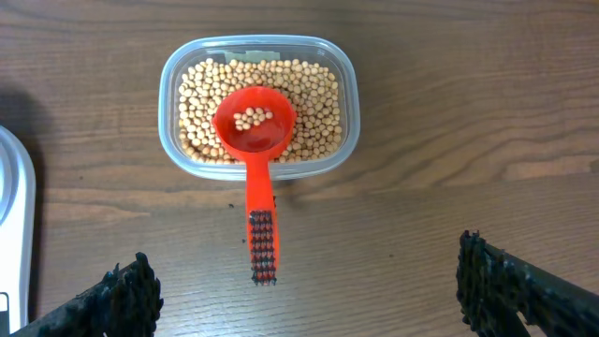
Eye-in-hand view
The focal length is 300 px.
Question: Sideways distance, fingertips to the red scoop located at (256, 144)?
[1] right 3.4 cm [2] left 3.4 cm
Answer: 2

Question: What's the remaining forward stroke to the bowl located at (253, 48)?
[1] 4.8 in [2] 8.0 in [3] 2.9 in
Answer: 2

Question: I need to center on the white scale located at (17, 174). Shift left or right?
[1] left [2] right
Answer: 1

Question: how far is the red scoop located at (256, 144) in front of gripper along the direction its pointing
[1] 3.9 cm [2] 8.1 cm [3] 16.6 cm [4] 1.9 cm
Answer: 3

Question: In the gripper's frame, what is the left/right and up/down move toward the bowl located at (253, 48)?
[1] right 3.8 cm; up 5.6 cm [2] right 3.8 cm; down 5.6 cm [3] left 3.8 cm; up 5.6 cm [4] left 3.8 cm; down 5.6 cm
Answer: 3

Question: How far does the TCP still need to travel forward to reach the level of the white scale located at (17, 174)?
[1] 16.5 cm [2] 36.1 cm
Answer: 1

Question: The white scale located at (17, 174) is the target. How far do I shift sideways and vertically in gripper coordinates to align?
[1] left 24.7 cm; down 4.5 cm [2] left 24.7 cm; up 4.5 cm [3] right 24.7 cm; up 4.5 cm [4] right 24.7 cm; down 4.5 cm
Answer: 1

